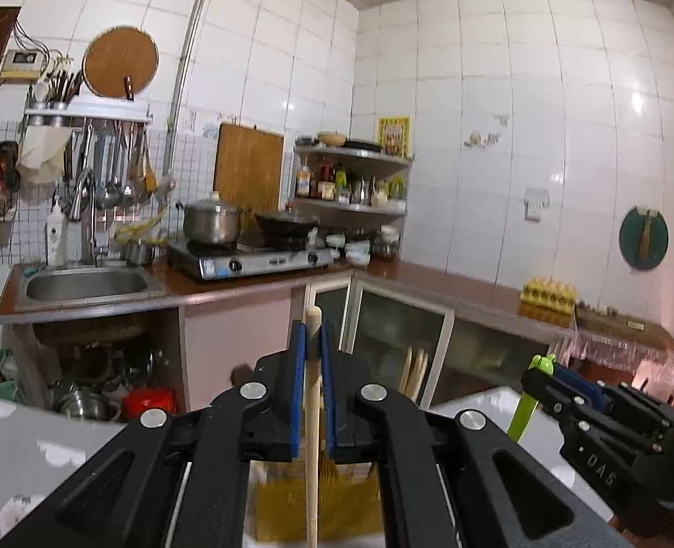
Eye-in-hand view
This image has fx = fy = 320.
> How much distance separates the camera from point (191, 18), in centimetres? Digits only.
108.5
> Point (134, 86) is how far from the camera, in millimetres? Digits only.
1013
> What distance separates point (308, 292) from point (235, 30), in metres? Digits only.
1.455
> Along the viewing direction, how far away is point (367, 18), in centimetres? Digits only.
193.7
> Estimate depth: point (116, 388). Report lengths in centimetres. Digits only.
108.2
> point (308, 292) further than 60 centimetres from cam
Yes.
